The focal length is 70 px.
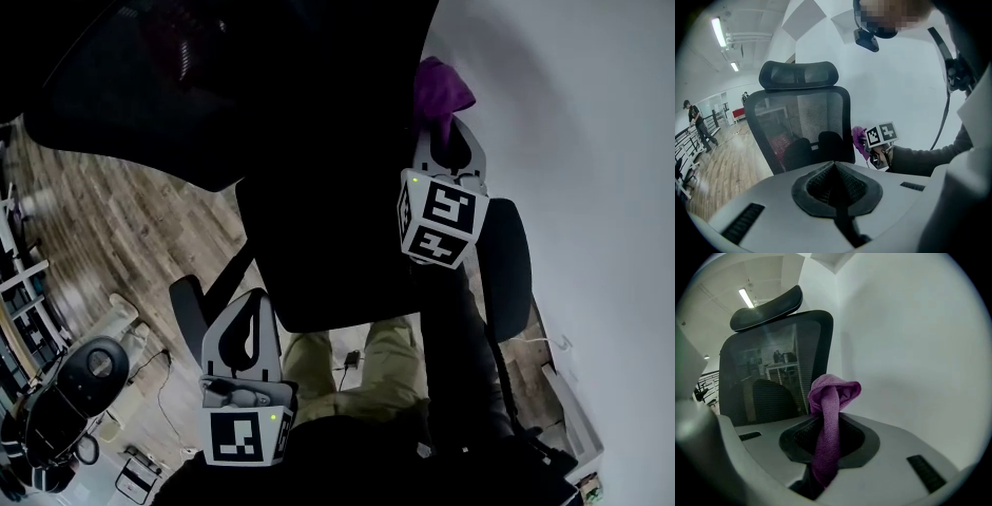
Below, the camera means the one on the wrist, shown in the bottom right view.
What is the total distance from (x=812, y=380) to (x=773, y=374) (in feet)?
0.364

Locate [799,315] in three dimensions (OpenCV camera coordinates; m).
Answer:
(-0.108, -0.212, 0.204)

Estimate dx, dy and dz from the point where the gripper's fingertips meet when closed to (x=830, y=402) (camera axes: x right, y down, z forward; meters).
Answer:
(0.005, -0.020, -0.012)

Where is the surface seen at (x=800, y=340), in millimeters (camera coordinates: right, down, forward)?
(-92, -111, 200)

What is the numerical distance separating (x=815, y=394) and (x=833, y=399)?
0.98 inches

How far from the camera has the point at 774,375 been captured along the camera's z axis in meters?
0.175

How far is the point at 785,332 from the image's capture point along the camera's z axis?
0.665ft

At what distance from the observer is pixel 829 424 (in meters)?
0.083

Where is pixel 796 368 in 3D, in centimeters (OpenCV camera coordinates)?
(-9.0, -2.2, 18.4)

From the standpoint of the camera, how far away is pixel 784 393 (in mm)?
169

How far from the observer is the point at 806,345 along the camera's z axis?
0.654ft

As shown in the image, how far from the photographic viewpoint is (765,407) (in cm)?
15.4

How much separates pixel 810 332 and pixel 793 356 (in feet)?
0.301

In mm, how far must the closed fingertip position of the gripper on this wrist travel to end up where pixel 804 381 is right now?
107

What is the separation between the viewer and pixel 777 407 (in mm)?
160

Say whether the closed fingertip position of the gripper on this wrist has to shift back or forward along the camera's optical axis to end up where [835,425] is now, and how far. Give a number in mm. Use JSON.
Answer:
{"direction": "back", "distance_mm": 24}

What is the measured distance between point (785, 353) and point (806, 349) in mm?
64

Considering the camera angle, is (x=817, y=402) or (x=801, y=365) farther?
(x=801, y=365)

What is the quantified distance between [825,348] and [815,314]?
0.449 feet

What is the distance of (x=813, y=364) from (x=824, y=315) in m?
0.168

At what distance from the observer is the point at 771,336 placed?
0.646 feet

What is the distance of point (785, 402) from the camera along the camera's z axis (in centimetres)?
16.5

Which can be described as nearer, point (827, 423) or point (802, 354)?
point (827, 423)

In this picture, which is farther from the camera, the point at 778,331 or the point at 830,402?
the point at 778,331
